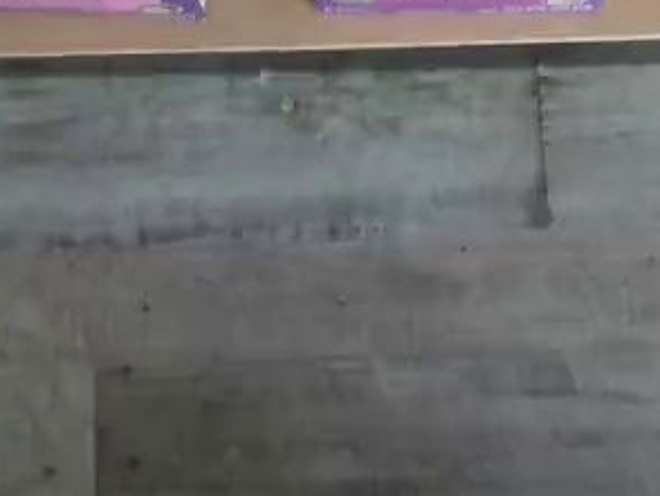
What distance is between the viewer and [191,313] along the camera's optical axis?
0.712 meters

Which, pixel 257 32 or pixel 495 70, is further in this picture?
pixel 495 70

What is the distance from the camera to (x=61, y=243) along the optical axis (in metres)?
0.721

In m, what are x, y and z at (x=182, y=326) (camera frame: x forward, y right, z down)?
(0.711, -0.076, 0.041)

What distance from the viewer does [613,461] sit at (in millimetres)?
689

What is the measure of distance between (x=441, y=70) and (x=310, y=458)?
0.712 feet

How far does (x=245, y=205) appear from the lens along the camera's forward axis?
719 millimetres

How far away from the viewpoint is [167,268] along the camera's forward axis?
0.716 metres

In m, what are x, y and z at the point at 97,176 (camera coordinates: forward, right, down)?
(0.726, -0.123, -0.038)

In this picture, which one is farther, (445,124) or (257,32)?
(445,124)

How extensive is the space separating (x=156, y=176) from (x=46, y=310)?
0.090 metres

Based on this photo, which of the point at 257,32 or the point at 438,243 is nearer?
the point at 257,32

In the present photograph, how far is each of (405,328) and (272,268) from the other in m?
0.077

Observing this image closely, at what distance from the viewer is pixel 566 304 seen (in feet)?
2.307

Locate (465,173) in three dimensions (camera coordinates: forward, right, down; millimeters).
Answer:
(716, 72, -39)

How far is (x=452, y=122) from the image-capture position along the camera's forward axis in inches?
28.38

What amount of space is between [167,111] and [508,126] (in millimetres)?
184

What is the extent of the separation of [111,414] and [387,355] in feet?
0.474

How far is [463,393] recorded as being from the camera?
69.9 centimetres

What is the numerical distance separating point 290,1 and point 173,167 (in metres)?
0.119

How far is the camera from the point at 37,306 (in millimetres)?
716
